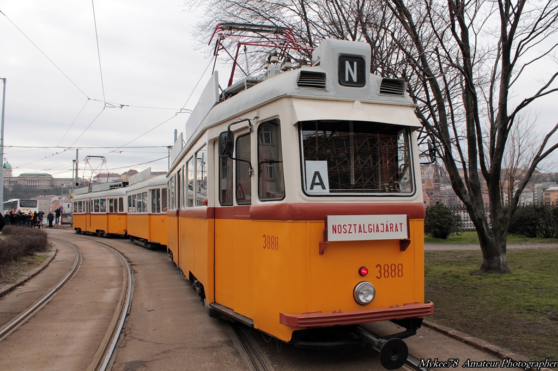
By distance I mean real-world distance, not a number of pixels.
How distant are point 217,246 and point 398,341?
8.70ft

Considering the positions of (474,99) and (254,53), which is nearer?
(474,99)

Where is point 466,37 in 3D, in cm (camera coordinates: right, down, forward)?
(364, -288, 916)

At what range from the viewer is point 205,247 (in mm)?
6246

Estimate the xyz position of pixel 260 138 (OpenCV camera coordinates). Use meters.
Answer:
(-0.20, -0.50, 5.05)

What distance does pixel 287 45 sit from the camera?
11258 mm

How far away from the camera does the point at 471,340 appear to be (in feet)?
17.7

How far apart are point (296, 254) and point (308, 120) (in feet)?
4.26

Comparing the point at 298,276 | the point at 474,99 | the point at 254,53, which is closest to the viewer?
the point at 298,276

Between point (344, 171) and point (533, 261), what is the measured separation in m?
9.00

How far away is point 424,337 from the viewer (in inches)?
229

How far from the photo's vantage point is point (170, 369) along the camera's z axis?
4926 mm

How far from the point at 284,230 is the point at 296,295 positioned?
0.62 metres

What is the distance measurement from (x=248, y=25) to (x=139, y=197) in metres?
12.1

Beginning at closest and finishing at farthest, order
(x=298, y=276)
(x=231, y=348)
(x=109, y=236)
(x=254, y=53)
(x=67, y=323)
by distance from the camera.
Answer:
1. (x=298, y=276)
2. (x=231, y=348)
3. (x=67, y=323)
4. (x=254, y=53)
5. (x=109, y=236)

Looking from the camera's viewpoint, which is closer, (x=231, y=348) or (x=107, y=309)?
(x=231, y=348)

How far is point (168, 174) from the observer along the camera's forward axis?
13359 millimetres

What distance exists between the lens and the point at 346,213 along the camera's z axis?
4543 mm

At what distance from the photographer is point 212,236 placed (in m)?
6.12

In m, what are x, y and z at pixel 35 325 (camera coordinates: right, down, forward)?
(-3.50, 2.02, 6.77)

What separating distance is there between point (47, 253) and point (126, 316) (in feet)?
35.2

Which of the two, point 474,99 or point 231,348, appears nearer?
point 231,348

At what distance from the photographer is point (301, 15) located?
12.4 metres
